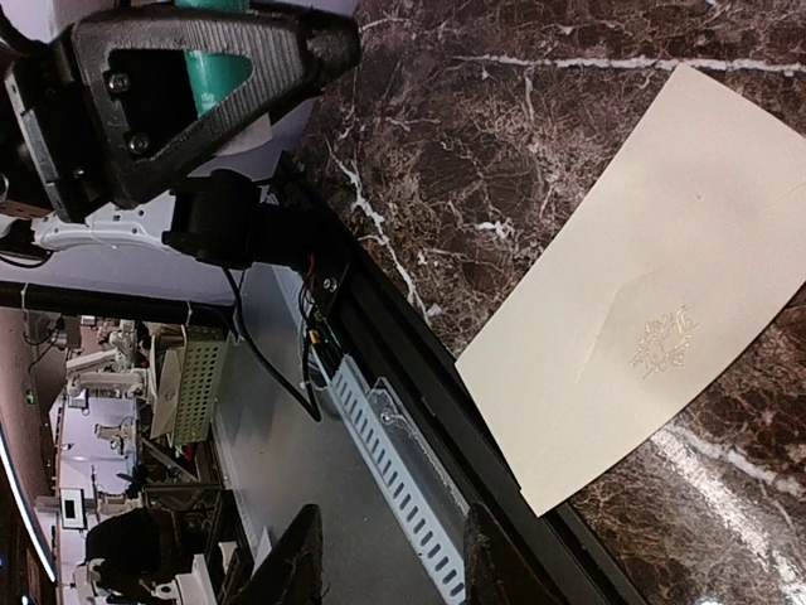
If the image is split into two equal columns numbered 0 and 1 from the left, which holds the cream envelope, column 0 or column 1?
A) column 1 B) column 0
A
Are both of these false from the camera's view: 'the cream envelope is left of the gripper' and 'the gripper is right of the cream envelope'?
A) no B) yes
B
